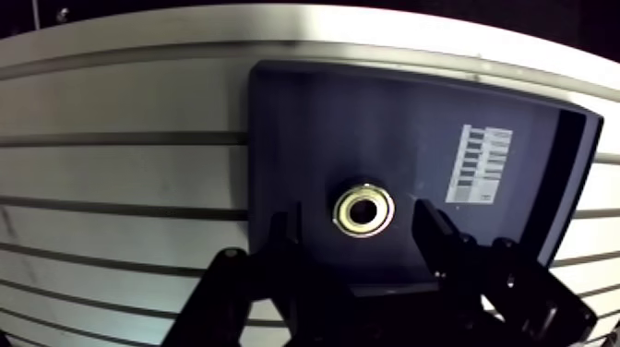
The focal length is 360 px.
Measured from the camera, the tray seen at (304,120) is 18.4 cm away.
Seen from the camera, the bearing seen at (363,209) lies at a depth of 20.2 cm.
Measured in 3D, the distance from the spot at (66,163) to the tray seen at (304,120) is 16.1 cm.
The spot at (367,167) appears at a camera distance of 19.5 cm.
The camera's distance to the spot at (66,163) comes out to 20.2 cm.
Of the two, the spot at (596,242) and the spot at (288,178), the one nearest the camera is the spot at (288,178).
The camera sees the spot at (349,273) at a depth of 22.1 cm.
